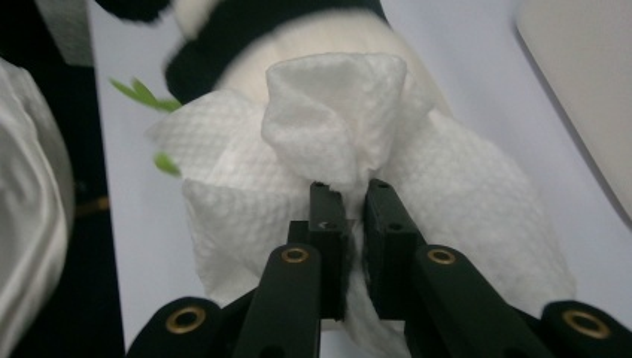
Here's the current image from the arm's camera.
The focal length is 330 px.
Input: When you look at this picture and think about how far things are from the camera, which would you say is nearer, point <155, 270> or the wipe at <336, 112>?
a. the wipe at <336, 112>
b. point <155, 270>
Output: a
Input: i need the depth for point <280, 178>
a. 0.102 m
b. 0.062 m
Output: a
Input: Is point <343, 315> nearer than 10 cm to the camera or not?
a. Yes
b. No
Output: a
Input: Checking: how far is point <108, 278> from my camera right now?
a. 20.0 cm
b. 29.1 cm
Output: b
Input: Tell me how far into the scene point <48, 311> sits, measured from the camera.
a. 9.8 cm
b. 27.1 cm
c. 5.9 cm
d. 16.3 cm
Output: b
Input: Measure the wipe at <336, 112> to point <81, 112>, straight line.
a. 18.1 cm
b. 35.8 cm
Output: b
